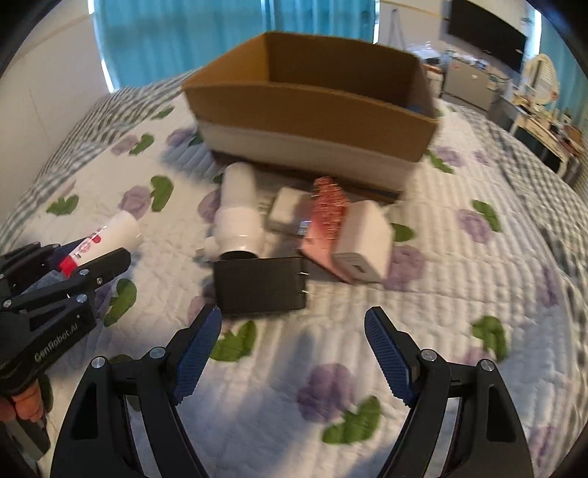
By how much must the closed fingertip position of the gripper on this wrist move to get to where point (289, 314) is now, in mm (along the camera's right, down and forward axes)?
(-4, 16, 41)

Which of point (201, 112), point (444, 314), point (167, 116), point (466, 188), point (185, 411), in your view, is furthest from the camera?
point (167, 116)

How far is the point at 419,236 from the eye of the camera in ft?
0.598

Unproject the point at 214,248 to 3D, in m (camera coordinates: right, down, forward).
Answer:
(-0.061, 0.001, 0.167)

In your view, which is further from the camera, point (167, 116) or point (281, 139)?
point (167, 116)

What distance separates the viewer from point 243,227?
17.1 cm

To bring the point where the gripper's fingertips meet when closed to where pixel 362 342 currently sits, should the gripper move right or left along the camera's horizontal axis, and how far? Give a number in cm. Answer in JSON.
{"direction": "right", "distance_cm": 5.0}

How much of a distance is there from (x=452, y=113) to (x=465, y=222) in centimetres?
27.7

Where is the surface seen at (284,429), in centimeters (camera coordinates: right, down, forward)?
(-0.6, 12.4, 11.7)

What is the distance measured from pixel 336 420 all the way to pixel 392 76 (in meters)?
0.380

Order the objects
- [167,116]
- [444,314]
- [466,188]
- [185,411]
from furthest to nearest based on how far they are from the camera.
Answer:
[167,116] → [466,188] → [444,314] → [185,411]

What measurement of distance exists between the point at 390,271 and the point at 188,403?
0.626ft

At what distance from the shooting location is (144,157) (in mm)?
227

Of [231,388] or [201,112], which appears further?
[201,112]

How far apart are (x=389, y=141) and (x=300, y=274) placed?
0.386ft

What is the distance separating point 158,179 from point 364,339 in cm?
26.2

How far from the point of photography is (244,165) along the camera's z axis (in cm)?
20.9

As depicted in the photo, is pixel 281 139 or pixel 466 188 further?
pixel 466 188

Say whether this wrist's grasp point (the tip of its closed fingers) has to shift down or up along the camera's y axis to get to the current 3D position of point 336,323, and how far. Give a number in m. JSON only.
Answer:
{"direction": "down", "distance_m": 0.022}

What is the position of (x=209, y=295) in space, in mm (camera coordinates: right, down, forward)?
(-70, 40, 175)

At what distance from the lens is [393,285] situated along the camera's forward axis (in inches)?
6.72

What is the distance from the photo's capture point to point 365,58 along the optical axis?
213 millimetres

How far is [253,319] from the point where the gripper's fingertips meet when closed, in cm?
5.5

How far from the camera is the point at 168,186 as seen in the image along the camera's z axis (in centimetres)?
21.9

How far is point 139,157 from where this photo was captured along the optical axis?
22.5 cm

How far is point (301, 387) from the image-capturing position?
137 mm

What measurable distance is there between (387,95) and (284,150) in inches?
8.08
